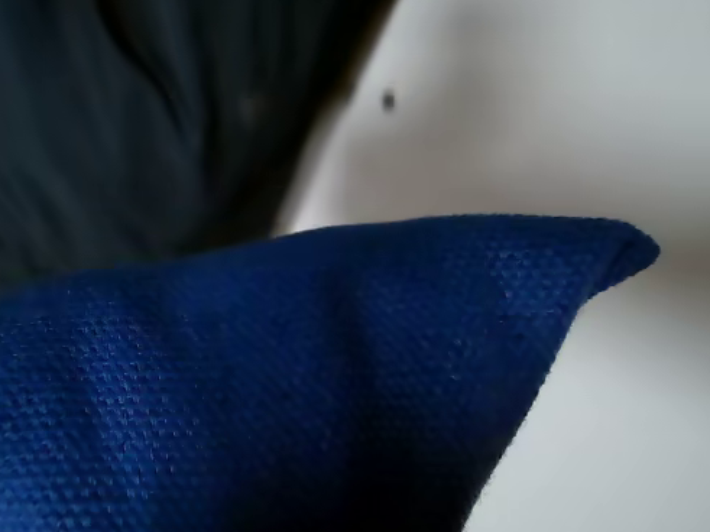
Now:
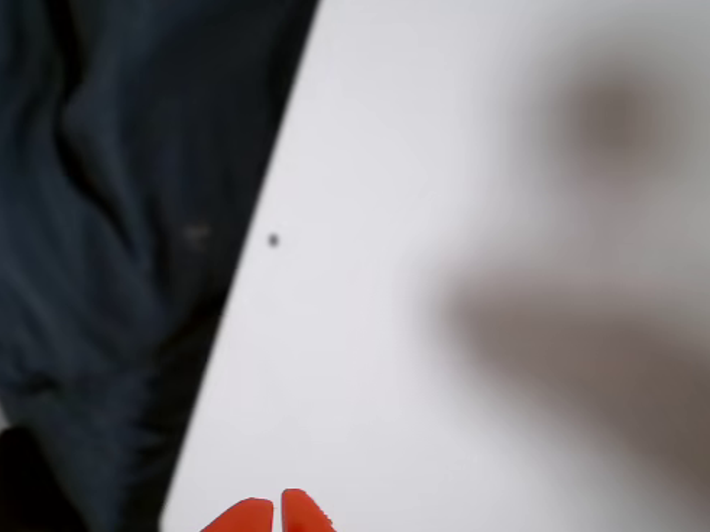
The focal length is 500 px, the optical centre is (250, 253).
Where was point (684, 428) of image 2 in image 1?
out of view
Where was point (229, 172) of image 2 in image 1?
[294, 34]
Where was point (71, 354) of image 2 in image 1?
[94, 245]
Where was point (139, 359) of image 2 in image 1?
[164, 248]
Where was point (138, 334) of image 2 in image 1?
[171, 221]
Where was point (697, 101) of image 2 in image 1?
out of view
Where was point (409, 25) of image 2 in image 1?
out of view
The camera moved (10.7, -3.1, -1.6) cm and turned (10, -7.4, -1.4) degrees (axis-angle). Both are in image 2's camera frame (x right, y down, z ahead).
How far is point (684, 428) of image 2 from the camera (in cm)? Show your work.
In image 1: out of view, so can't triangulate
Estimated depth ≈ 15.7 cm
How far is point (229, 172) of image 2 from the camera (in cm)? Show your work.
In image 1: (294, 34)
Lens distortion: small
Corrected for the turn = (294, 34) rotated by (-10, 7.4, 1.4) degrees = (360, 130)
Shift in x = 360 − 229 = 131 px
Pixels from centre = 360 − 250 = 110 px
Depth = (focal length × move right − pixels from centre × move ahead) / shift = (500 × 10.7 − 110 × (-1.6)) / 131 = (5350 − (-176)) / 131 = 5526 / 131 = 42.2 cm
